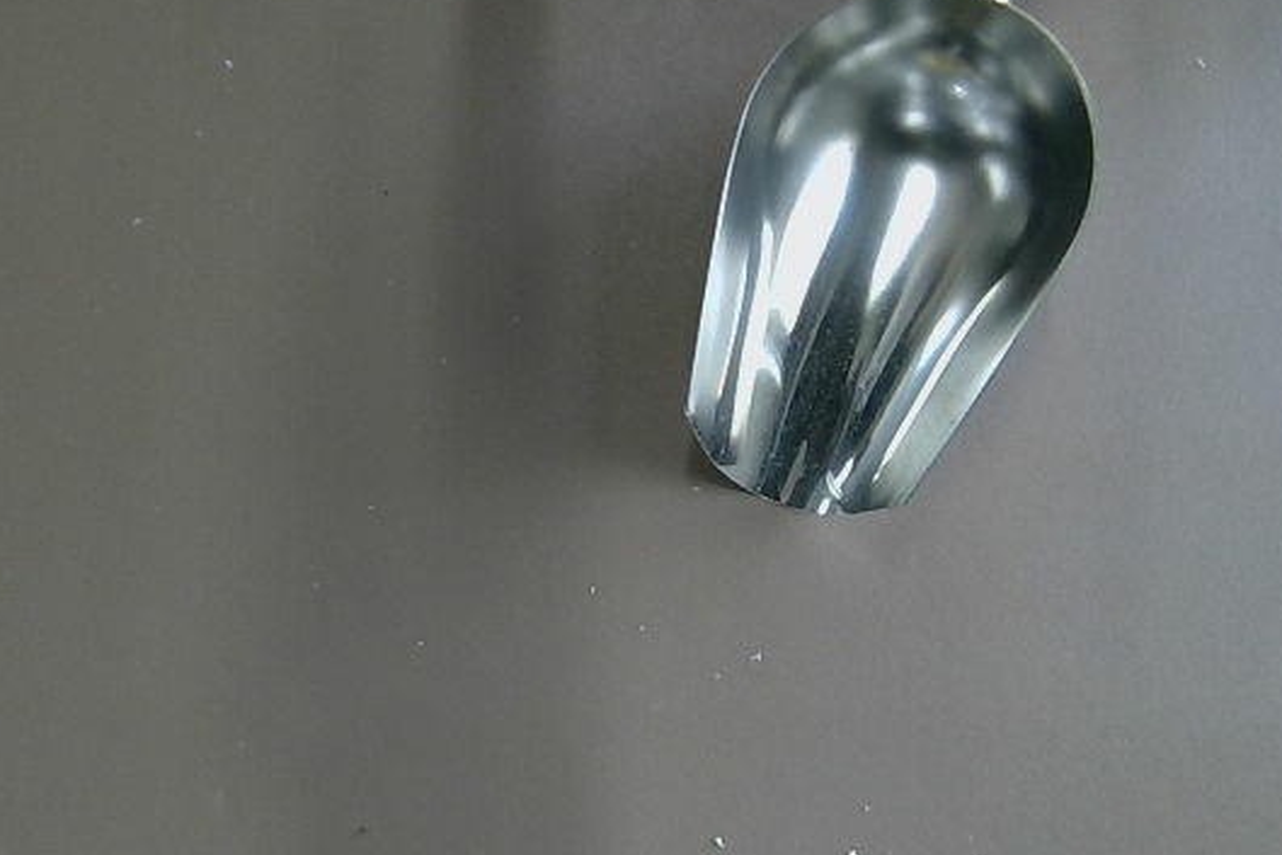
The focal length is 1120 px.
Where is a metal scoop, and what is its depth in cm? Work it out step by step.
Position in the image: (914, 153)
Opposite edges: (736, 150), (1075, 234)
Span in the image = sqrt((1075 - 736)**2 + (234 - 150)**2) = 349 px
Actual span ~ 9.5 cm
Depth = focal length * actual span / span in the image = 1120 * 9.5 / 349 = 30.5 cm
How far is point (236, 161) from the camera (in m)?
0.348
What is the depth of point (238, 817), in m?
0.335
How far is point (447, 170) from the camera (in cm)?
34.7
